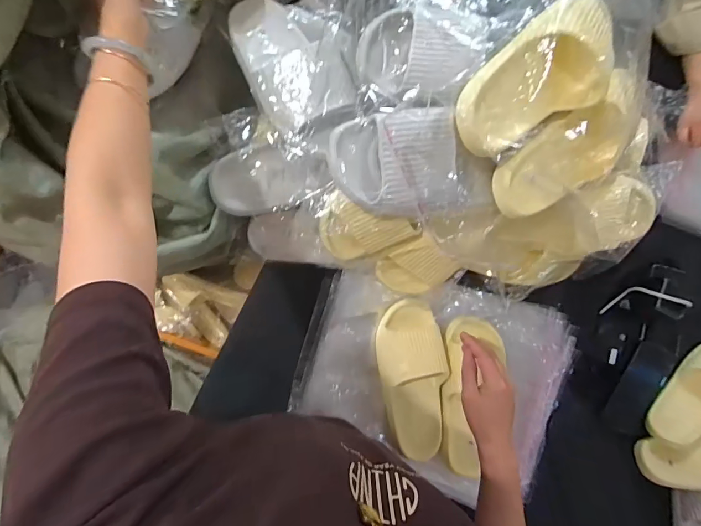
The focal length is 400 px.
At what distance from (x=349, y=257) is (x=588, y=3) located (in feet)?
1.296

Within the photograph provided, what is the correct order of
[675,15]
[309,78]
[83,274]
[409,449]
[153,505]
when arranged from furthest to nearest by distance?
[675,15] > [409,449] > [309,78] > [83,274] > [153,505]

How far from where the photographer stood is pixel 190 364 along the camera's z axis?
1149 millimetres

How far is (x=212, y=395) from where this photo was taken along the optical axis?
0.629 meters

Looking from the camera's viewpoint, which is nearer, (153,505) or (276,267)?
(153,505)

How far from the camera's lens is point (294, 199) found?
21.81 inches

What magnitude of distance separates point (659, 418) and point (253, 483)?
2.756ft

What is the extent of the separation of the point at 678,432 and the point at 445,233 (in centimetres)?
63.2

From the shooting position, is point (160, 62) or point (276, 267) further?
point (276, 267)

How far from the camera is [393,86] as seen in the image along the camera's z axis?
1.475ft

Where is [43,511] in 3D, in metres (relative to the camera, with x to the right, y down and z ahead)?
(-0.139, 0.113, 0.182)

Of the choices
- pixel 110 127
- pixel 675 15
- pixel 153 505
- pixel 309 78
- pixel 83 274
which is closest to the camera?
pixel 153 505

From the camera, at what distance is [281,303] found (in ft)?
2.238

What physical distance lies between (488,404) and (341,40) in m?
0.496

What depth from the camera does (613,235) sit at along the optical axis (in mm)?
580

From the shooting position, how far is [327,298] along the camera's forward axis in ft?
2.224

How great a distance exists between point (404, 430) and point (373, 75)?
1.731ft

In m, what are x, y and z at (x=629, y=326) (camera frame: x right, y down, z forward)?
(0.535, 0.123, 0.776)

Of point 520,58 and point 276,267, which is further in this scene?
point 276,267

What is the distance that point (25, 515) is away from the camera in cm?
18.1

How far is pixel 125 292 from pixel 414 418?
1.682ft

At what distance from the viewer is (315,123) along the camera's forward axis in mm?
511

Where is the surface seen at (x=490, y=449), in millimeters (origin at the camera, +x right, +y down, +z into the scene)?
(170, 227, 490)
